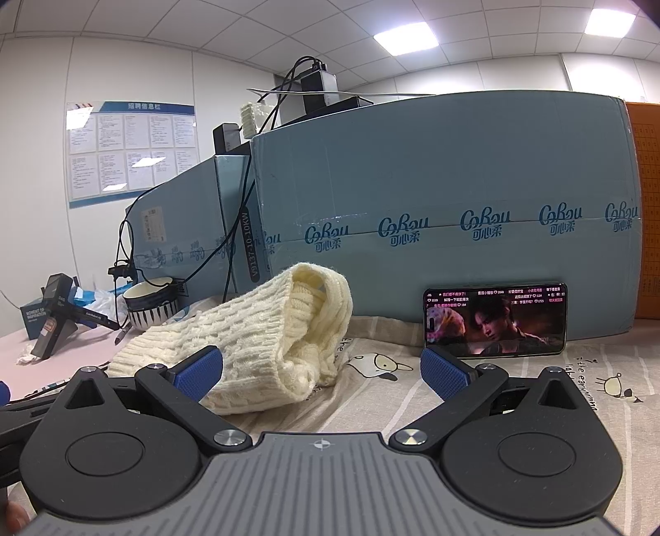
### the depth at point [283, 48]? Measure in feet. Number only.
8.0

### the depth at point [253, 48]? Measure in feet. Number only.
7.8

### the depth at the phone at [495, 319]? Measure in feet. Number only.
0.9

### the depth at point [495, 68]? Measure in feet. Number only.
8.7

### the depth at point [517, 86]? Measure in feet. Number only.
8.4

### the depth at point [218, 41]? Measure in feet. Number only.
6.9

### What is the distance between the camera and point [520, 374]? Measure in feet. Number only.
0.7

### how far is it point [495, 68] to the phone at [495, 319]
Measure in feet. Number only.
13.1

